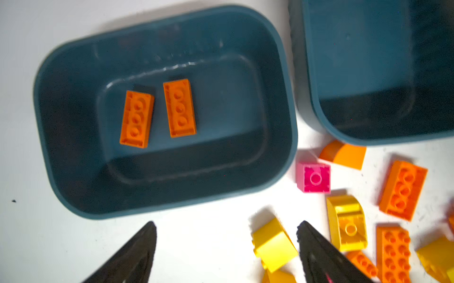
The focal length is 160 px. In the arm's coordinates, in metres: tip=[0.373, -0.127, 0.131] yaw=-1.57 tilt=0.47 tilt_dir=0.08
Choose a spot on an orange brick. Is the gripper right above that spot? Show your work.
Orange brick: at (177, 89)
Going straight down, the gripper lands at: (227, 196)
Offset right in the picture ≈ -0.062 m
Offset up in the picture ≈ 0.107 m
Picture right, in the arm's axes = (cos(yaw), sin(yaw)) = (cos(-1.57), sin(-1.57)) = (0.001, -1.000)
Picture up, in the arm's axes = (-sin(yaw), cos(yaw)) = (1.000, 0.001)
Move = offset right × picture right + offset up × picture up = -0.062 × (0.001, -1.000) + 0.107 × (1.000, 0.001) = (0.107, 0.062) m
Target = tip + move = (0.373, -0.127) + (0.107, 0.062) = (0.480, -0.065) m
Length of the move = √(0.107² + 0.062²) = 0.124 m
Lined up (within 0.02 m)? 0.124 ≥ 0.02, so no
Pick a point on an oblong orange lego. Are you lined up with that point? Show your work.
Oblong orange lego: at (341, 153)
Going straight down, the gripper lands at: (227, 196)
Offset right in the picture ≈ 0.127 m
Offset up in the picture ≈ 0.033 m
Picture right, in the arm's axes = (cos(yaw), sin(yaw)) = (cos(-1.57), sin(-1.57)) = (0.001, -1.000)
Picture up, in the arm's axes = (-sin(yaw), cos(yaw)) = (1.000, 0.001)
Move = offset right × picture right + offset up × picture up = 0.127 × (0.001, -1.000) + 0.033 × (1.000, 0.001) = (0.033, -0.127) m
Target = tip + move = (0.373, -0.127) + (0.033, -0.127) = (0.406, -0.254) m
Length of the move = √(0.033² + (-0.127)²) = 0.131 m
Lined up (within 0.02 m)? 0.131 ≥ 0.02, so no
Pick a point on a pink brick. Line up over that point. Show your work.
Pink brick: at (312, 173)
Going straight down, the gripper lands at: (227, 196)
Offset right in the picture ≈ 0.101 m
Offset up in the picture ≈ 0.011 m
Picture right, in the arm's axes = (cos(yaw), sin(yaw)) = (cos(-1.57), sin(-1.57)) = (0.001, -1.000)
Picture up, in the arm's axes = (-sin(yaw), cos(yaw)) = (1.000, 0.001)
Move = offset right × picture right + offset up × picture up = 0.101 × (0.001, -1.000) + 0.011 × (1.000, 0.001) = (0.011, -0.101) m
Target = tip + move = (0.373, -0.127) + (0.011, -0.101) = (0.384, -0.228) m
Length of the move = √(0.011² + (-0.101)²) = 0.102 m
Lined up to begin with (within 0.02 m)? 0.102 ≥ 0.02, so no
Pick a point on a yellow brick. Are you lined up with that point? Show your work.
Yellow brick: at (275, 249)
Going straight down, the gripper lands at: (227, 196)
Offset right in the picture ≈ 0.055 m
Offset up in the picture ≈ -0.070 m
Picture right, in the arm's axes = (cos(yaw), sin(yaw)) = (cos(-1.57), sin(-1.57)) = (0.001, -1.000)
Picture up, in the arm's axes = (-sin(yaw), cos(yaw)) = (1.000, 0.001)
Move = offset right × picture right + offset up × picture up = 0.055 × (0.001, -1.000) + (-0.070) × (1.000, 0.001) = (-0.070, -0.055) m
Target = tip + move = (0.373, -0.127) + (-0.070, -0.055) = (0.303, -0.182) m
Length of the move = √((-0.070)² + (-0.055)²) = 0.089 m
Lined up (within 0.02 m)? 0.089 ≥ 0.02, so no
